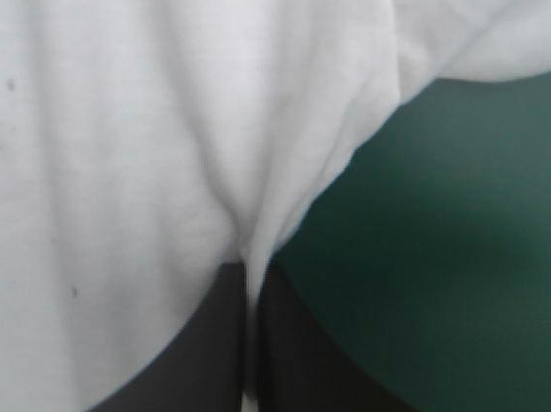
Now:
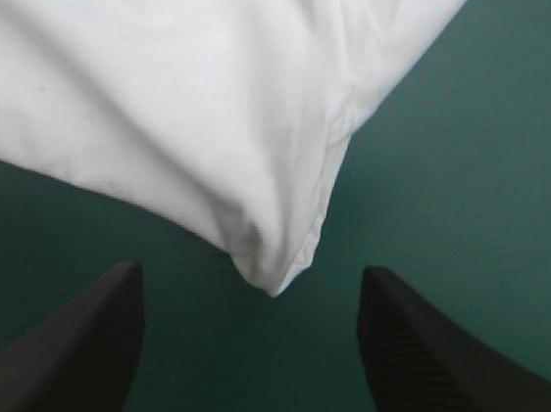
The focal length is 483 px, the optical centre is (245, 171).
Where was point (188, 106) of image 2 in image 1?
out of view
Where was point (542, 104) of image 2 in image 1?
out of view
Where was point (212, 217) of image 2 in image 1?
out of view
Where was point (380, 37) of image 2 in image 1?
out of view
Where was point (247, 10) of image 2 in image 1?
out of view
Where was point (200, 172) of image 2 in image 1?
out of view
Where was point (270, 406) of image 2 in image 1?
out of view
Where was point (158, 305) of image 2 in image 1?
out of view
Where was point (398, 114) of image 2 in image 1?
out of view
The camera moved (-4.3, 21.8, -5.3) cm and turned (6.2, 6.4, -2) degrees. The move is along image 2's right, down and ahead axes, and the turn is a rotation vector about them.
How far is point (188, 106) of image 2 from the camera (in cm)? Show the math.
In image 1: out of view, so can't triangulate
Estimated depth ≈ 19.0 cm
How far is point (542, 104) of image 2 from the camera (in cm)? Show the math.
In image 1: out of view, so can't triangulate
Estimated depth ≈ 18.6 cm
